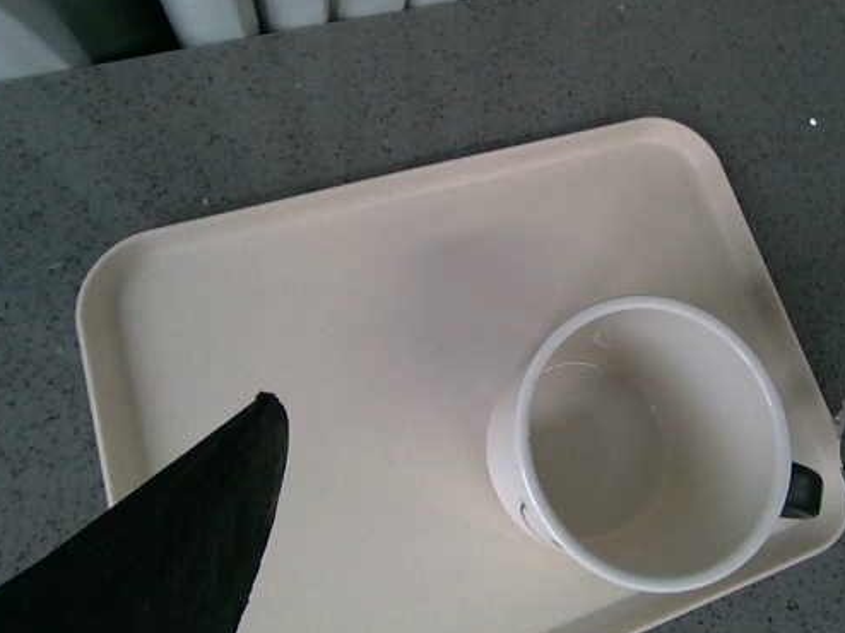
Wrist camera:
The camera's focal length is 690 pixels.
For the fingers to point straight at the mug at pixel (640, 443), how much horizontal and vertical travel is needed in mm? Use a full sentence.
Pointing the fingers straight at the mug at pixel (640, 443) calls for a shift of 56 mm right and 147 mm down.

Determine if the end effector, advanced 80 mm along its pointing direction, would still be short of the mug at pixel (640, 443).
Yes.

